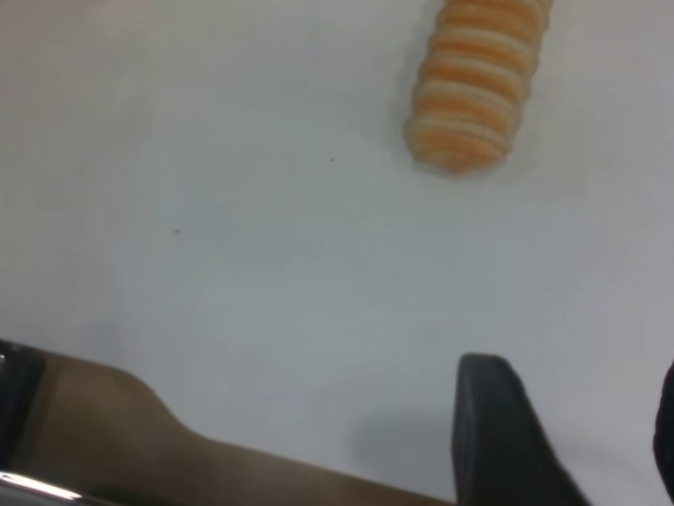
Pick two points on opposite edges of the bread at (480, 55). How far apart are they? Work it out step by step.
True size ≈ 6.4 cm
Opposite edges: (429, 38), (534, 74)
Size in the image = √((534 − 429)² + (74 − 38)²) = 111 px
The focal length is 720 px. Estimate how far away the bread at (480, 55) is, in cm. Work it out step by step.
Distance from the camera = focal length × true size / size in the image = 720 × 6.4 / 111 = 41.5 cm
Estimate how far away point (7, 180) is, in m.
0.43
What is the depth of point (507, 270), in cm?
41.4
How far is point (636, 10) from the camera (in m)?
0.45
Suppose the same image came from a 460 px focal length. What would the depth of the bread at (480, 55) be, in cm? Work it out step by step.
Distance from the camera = focal length × true size / size in the image = 460 × 6.4 / 111 = 26.5 cm
